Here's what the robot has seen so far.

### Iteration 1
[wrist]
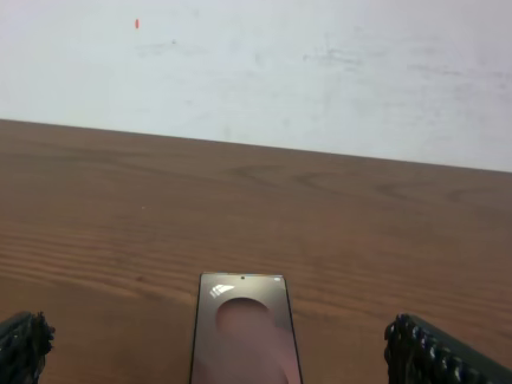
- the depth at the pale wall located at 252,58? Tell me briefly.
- It's about 0.552 m away.

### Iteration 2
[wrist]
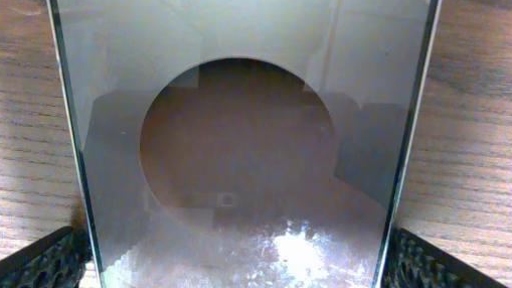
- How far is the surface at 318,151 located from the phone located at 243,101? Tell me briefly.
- Approximately 0.021 m.
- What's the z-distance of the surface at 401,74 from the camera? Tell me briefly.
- About 0.073 m from the camera.

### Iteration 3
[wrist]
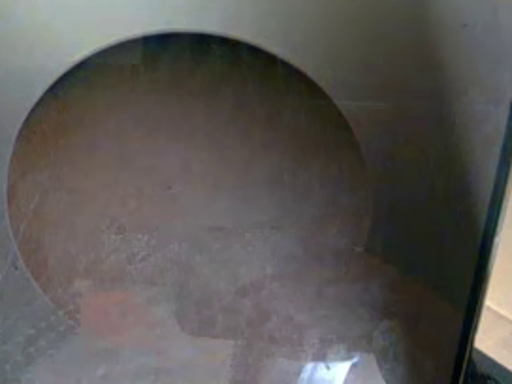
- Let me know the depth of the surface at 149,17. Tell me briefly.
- Depth: 0.067 m.
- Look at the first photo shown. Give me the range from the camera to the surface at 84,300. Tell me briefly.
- Roughly 0.299 m.
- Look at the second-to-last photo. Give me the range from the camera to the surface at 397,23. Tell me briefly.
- I'd say 0.069 m.

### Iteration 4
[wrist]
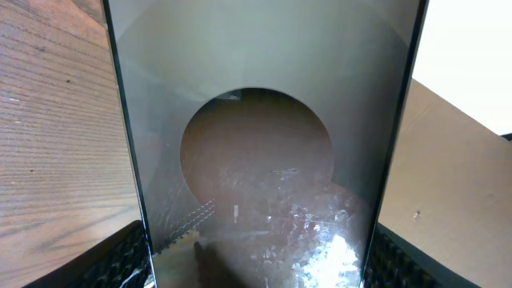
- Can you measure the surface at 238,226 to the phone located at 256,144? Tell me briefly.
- ~0.028 m
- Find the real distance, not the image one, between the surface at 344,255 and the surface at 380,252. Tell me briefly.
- Estimated: 0.012 m.
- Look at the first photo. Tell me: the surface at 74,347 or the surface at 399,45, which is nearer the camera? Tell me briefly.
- It's the surface at 74,347.
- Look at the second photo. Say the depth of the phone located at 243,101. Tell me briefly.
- 0.071 m, roughly.
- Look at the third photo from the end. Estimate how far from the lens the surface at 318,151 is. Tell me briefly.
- 0.077 m or so.
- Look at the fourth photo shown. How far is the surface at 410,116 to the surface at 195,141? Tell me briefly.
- That's roughly 0.842 m.
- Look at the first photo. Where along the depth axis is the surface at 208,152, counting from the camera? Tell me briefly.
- Somewhere near 0.570 m.
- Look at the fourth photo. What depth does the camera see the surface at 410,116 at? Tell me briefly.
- The camera is 0.767 m from the surface at 410,116.
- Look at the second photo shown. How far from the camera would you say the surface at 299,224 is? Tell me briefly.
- It's about 0.084 m away.
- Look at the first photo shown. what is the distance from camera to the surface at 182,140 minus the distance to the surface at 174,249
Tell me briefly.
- 0.231 m behind.
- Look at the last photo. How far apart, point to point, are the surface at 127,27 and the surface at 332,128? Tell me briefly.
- Straight line: 0.058 m.
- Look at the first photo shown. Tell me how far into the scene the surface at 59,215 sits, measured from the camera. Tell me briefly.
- I'd say 0.392 m.
